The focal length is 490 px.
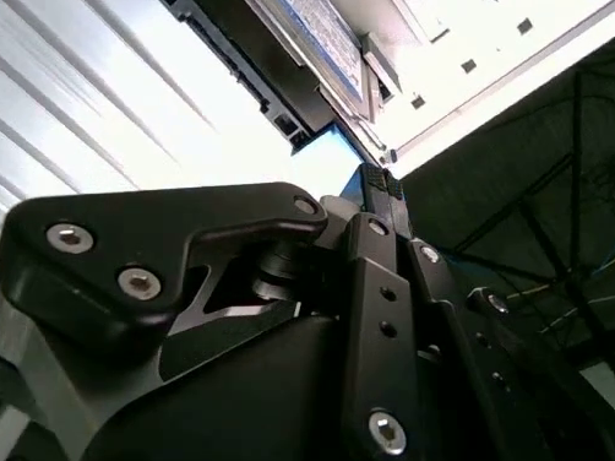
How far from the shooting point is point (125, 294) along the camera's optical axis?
0.233 feet

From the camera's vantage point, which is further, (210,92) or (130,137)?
(130,137)

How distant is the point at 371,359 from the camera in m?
0.075

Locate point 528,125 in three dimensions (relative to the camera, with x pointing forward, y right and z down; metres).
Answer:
(1.150, 0.542, -0.257)

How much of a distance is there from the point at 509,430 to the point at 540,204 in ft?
4.356

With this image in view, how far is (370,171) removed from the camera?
16.0cm

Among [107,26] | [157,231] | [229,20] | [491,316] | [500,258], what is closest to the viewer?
[157,231]

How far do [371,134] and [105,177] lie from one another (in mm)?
252

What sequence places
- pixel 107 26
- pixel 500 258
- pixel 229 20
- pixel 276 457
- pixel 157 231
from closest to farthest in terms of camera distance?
1. pixel 276 457
2. pixel 157 231
3. pixel 229 20
4. pixel 107 26
5. pixel 500 258

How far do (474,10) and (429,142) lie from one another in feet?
0.303

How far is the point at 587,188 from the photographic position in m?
1.236

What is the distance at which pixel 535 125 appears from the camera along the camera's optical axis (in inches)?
45.22

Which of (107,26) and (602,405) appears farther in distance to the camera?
(107,26)

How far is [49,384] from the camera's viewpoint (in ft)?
0.236

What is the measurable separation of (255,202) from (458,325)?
0.050 meters

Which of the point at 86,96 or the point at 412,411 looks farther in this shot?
the point at 86,96

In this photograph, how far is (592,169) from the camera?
1.205m

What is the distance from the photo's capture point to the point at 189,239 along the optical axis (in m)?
0.088

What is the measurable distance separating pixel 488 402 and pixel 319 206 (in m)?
0.060

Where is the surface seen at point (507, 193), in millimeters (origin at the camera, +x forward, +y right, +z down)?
(1253, 532, -99)

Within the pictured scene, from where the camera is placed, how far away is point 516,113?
3.736 ft

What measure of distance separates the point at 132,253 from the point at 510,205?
4.325 ft

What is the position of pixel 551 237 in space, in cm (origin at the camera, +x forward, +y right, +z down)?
(130.5, 68.1, 1.9)
